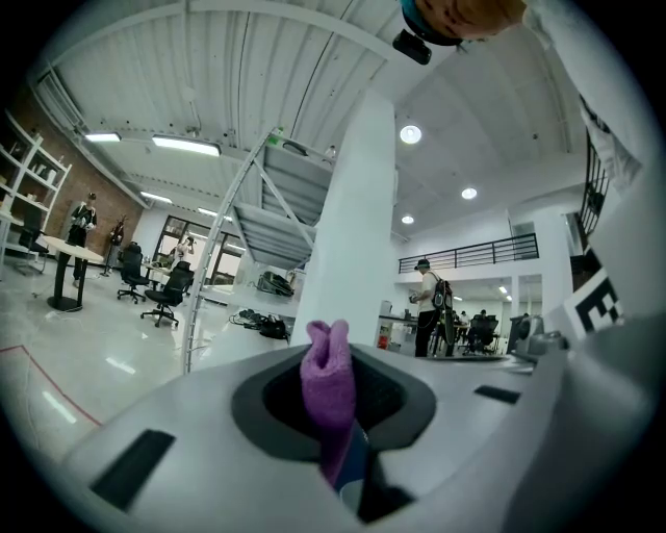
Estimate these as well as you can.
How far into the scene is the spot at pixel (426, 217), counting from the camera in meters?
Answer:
5.735 m
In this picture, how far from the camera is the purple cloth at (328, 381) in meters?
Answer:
0.070 m
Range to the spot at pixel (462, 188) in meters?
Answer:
3.878 m
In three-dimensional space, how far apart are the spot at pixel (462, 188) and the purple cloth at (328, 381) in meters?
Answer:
6.244 m
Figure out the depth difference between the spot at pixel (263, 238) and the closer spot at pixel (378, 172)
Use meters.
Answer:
0.500 m
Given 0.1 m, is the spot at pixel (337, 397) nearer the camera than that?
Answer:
yes
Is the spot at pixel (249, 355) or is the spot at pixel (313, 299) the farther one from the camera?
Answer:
the spot at pixel (249, 355)
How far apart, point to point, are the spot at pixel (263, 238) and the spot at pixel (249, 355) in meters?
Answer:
0.840 m
